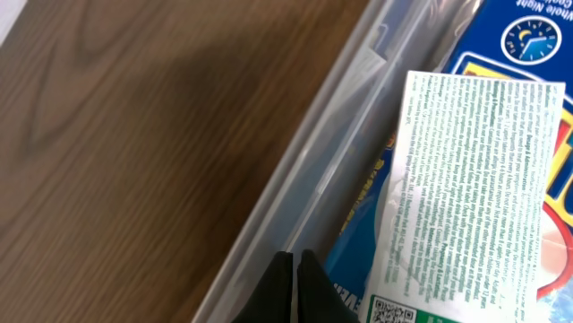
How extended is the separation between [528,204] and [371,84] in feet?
0.33

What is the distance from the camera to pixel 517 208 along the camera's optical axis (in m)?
0.09

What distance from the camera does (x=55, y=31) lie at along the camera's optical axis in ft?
0.84

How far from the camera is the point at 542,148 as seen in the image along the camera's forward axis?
0.299ft

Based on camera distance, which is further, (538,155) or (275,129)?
(275,129)

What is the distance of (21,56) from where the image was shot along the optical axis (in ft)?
0.87

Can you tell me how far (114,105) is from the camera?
0.736 ft

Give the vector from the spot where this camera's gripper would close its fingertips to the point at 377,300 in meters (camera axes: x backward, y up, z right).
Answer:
(-0.002, -0.012, 0.031)

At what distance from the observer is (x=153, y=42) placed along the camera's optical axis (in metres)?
0.22

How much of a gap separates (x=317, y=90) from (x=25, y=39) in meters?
0.28

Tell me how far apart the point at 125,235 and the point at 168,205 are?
0.04 m

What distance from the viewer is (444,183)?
0.316ft

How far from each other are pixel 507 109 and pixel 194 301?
188 mm

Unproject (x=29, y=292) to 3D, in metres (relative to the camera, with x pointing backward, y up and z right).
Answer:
(-0.221, -0.099, -0.200)

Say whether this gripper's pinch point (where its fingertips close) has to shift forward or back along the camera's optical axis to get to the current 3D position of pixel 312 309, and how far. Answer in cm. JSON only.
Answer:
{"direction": "back", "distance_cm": 3.6}

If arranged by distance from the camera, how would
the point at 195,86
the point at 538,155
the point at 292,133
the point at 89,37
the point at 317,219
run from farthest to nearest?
the point at 89,37 → the point at 195,86 → the point at 292,133 → the point at 317,219 → the point at 538,155

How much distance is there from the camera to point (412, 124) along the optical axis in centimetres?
10.4

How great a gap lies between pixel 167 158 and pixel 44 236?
0.412 feet

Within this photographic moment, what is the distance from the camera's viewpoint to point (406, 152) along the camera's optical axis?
10.3 centimetres

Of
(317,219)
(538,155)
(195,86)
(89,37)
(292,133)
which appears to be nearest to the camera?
(538,155)

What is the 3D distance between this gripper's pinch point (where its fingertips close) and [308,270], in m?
0.02

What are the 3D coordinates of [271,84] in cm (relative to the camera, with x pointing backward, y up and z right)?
(-18.7, 5.0, -1.1)

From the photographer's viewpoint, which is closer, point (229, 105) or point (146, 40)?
point (229, 105)

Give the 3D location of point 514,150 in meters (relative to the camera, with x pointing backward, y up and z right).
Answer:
(-0.093, 0.004, 0.072)

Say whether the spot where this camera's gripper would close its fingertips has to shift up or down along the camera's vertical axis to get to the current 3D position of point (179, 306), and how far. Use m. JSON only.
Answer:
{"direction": "down", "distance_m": 0.057}

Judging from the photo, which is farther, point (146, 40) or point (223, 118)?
point (146, 40)

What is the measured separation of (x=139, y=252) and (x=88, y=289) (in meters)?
0.05
